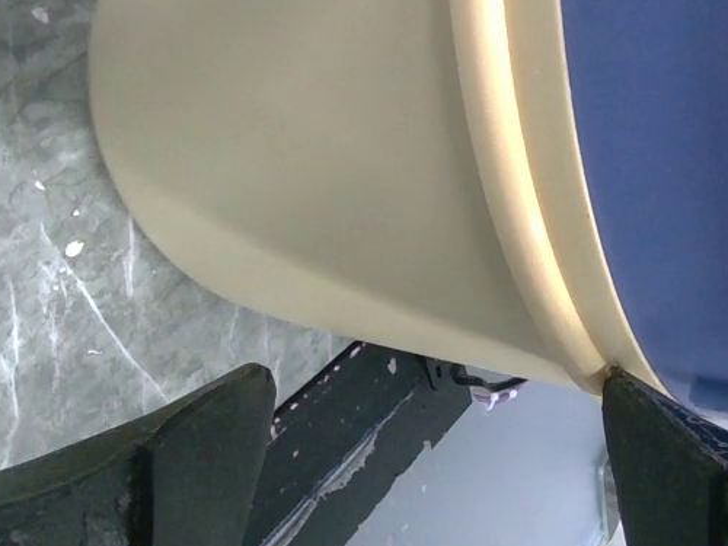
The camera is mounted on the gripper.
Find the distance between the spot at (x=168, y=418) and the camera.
Approximately 10.9 cm
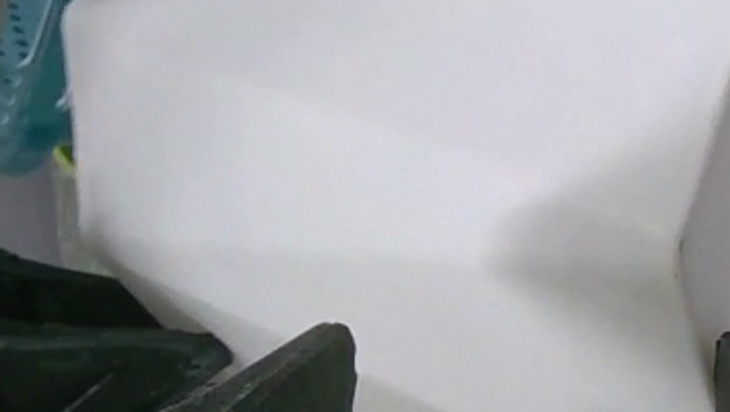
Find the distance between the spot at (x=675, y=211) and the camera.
Approximately 13.8 cm
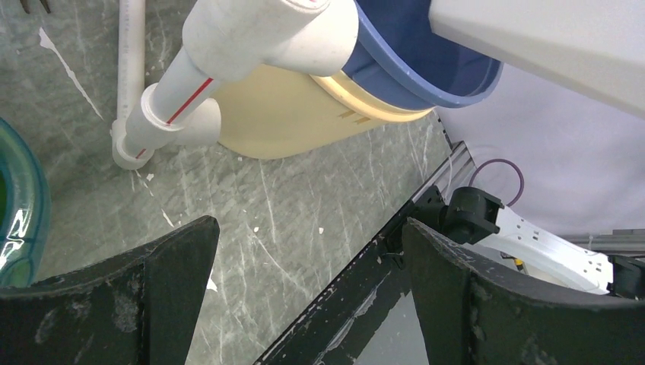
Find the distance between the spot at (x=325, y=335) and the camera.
Approximately 46.8 cm
